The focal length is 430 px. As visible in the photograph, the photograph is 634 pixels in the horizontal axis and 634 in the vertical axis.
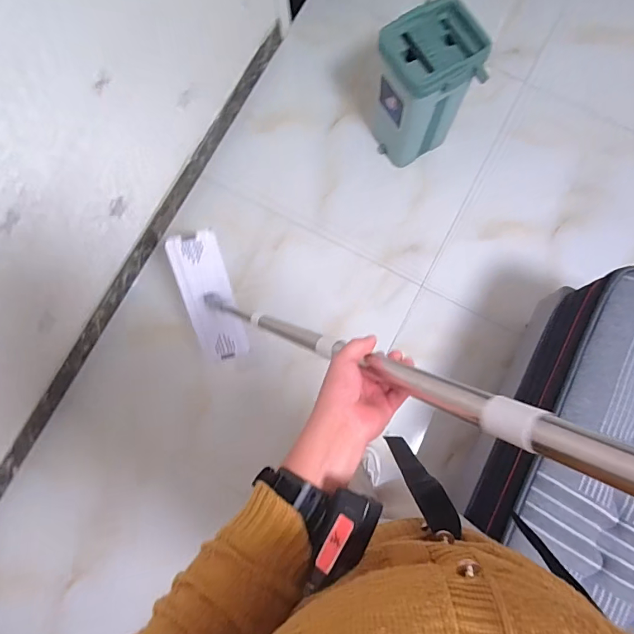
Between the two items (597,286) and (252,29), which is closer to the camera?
(597,286)

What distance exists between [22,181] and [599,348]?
112.8 cm

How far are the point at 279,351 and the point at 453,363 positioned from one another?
1.725 ft

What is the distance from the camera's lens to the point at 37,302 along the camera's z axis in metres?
1.036

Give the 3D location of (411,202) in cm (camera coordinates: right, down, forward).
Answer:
(30.9, -36.6, 140.3)

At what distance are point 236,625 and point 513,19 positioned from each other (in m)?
1.985

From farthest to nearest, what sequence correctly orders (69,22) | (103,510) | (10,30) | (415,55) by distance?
(103,510) > (415,55) > (69,22) > (10,30)

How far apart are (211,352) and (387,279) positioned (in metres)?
0.567

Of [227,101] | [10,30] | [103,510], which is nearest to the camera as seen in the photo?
[10,30]

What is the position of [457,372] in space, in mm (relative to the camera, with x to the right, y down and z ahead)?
(424, 167, 1273)

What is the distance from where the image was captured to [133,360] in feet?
3.858

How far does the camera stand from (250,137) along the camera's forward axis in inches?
57.13

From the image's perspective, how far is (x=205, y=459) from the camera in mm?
1256

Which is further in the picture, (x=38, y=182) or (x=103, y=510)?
(x=103, y=510)

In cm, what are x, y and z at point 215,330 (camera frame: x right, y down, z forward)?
(-28.4, 4.2, 125.6)

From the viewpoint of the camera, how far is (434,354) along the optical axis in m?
1.292

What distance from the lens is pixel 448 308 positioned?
4.182 feet

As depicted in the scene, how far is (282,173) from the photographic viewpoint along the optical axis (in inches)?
57.65

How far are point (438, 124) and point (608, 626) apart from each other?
1.287 meters

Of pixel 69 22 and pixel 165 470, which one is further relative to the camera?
pixel 165 470

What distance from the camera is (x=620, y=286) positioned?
805 mm

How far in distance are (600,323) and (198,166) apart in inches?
45.21

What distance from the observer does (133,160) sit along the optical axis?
113.0 centimetres
